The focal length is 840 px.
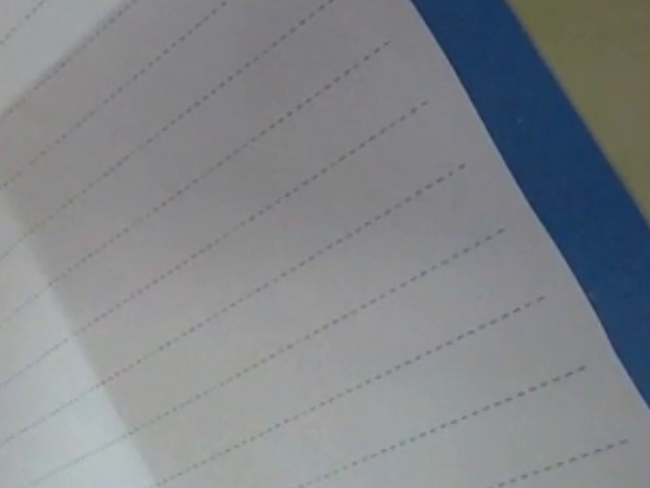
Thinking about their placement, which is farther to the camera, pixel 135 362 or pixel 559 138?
pixel 135 362

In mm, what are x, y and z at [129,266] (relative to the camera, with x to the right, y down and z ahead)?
(-33, 4, 137)

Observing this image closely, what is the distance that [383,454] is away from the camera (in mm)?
118

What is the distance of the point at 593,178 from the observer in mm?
98

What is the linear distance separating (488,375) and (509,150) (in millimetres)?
28

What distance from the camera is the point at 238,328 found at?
0.418 feet

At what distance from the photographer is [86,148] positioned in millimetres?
138

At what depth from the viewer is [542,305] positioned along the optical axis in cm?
10.3

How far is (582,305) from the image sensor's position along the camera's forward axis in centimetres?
10.1

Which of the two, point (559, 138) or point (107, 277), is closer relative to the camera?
point (559, 138)

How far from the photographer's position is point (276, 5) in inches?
4.51

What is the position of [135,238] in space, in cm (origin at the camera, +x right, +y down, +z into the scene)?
(-3.1, -0.1, 13.5)

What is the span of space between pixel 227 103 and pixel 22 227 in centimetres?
5.3

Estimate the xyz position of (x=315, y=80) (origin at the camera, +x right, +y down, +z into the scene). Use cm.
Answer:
(-0.1, -2.2, 11.3)

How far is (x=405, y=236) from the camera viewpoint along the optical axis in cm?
11.1

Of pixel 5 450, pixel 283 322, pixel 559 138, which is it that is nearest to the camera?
pixel 559 138

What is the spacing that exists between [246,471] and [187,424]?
1.3 centimetres

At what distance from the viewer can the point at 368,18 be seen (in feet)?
0.355

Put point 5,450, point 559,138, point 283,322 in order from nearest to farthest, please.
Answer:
point 559,138
point 283,322
point 5,450

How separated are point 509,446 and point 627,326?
22 mm

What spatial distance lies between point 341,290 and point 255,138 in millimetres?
25

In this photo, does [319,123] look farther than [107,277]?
No

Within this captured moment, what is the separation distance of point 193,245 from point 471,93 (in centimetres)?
5.0
